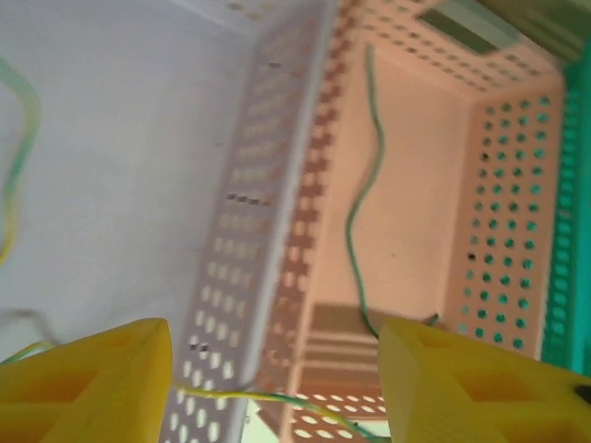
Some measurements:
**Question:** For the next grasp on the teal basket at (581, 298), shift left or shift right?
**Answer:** Easy: right.

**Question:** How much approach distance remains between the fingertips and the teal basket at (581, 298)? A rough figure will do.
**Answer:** Something like 17 cm.

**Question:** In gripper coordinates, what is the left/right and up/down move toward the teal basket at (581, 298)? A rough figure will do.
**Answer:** It's 22 cm to the right and 14 cm down.

